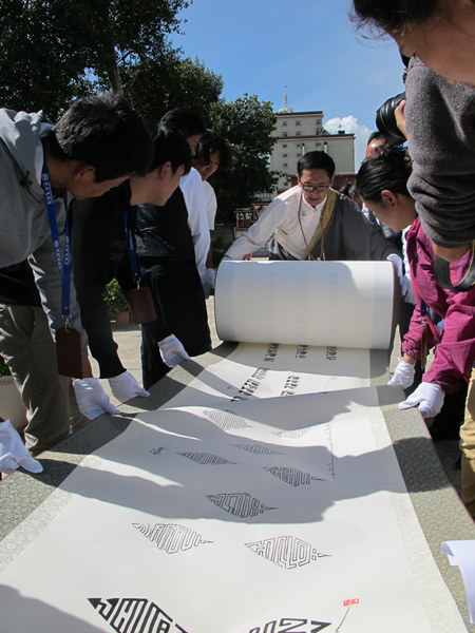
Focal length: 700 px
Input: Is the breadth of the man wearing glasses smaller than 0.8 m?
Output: yes
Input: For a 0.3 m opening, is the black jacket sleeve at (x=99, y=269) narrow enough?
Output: yes
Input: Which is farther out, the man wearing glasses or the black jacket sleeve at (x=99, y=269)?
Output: Probably the man wearing glasses.
